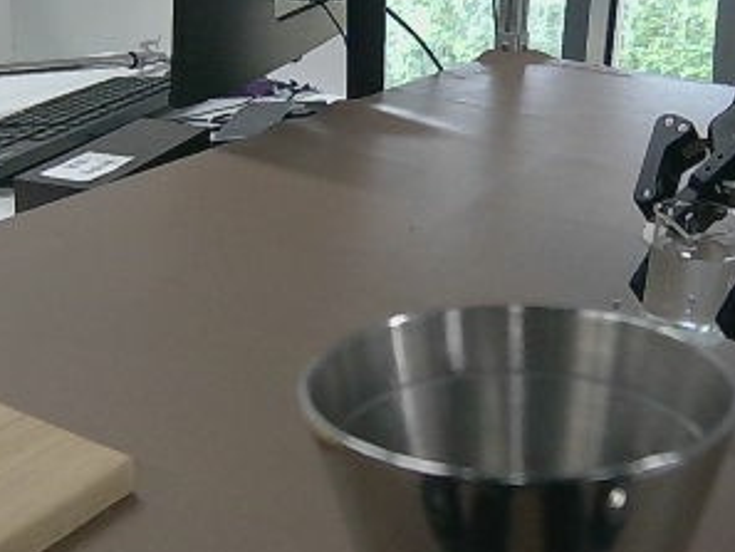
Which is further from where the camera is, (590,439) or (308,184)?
(308,184)

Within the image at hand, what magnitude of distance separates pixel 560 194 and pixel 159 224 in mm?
318

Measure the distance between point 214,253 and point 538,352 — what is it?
63.6cm

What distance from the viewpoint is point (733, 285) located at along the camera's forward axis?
562 millimetres

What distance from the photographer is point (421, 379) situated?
14.7cm

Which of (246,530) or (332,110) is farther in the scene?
(332,110)

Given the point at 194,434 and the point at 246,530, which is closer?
the point at 246,530

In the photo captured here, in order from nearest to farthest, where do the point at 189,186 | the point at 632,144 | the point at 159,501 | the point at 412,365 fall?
1. the point at 412,365
2. the point at 159,501
3. the point at 189,186
4. the point at 632,144

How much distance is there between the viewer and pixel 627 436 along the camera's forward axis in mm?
146

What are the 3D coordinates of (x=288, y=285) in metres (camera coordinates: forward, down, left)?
(0.728, 0.006, 0.049)

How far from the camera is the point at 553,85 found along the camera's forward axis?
1.301 m

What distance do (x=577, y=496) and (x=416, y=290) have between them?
0.606 m

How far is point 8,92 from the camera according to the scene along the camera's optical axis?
155.8 centimetres

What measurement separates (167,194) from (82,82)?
2.594 ft

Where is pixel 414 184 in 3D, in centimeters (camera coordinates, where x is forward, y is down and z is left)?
(93.2, -7.4, -3.8)

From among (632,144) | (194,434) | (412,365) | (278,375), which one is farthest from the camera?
(632,144)

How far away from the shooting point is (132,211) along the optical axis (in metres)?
0.844

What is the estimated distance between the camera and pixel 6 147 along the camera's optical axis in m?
1.236

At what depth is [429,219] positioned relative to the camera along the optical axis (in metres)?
0.856

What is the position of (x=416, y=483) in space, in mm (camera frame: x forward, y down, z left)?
(124, 22, -5)

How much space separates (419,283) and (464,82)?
60.3 cm

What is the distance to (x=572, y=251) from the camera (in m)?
0.800

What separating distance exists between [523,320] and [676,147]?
50.0 cm
